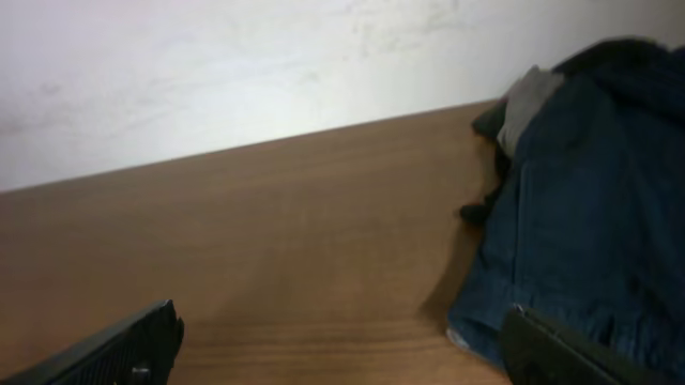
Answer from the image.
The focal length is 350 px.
**the camera and point (349, 363) more than 0.36 m apart?**
no

**Of the two, point (309, 348) and point (244, 285), which one is farther back?**
point (244, 285)

**In the actual world, point (349, 363) is how far from point (309, 348) (metres)?**
0.038

**Camera-to-point (52, 172) range (metres)?**
0.701

**Give an estimate of the distance between point (204, 306) and point (244, 285). Measure in metres.**
0.044

